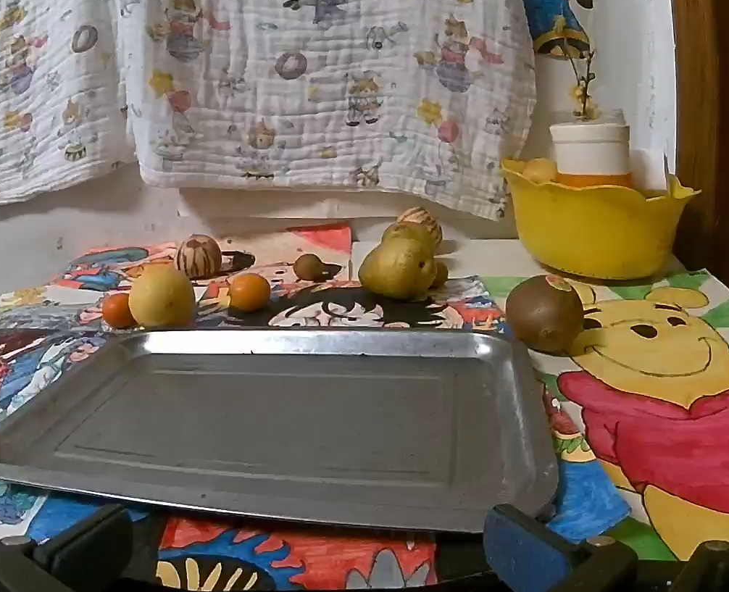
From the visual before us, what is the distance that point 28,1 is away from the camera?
0.553 metres

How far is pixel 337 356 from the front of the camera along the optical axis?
37.0cm

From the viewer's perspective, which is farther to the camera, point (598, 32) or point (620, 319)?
point (598, 32)

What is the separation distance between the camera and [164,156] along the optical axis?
567 millimetres

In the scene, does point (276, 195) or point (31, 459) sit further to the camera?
point (276, 195)

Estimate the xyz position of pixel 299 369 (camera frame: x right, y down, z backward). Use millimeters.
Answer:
(-43, 48, -356)

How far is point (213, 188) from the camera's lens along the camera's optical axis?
24.77 inches

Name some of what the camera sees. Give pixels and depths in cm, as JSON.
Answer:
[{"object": "metal tray", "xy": [274, 438], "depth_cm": 28.1}]

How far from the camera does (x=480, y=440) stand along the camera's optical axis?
267 mm

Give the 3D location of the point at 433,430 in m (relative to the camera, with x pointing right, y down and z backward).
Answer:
(0.037, 0.070, -0.280)

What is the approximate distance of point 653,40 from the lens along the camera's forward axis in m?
0.559

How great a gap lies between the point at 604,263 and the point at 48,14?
72.3 cm

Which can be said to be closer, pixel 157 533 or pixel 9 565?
pixel 9 565

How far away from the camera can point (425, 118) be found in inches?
23.26

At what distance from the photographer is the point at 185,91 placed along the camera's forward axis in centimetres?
56.2

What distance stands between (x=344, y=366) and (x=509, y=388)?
113 millimetres

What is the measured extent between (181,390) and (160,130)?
1.162 ft

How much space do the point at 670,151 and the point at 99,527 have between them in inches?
26.35
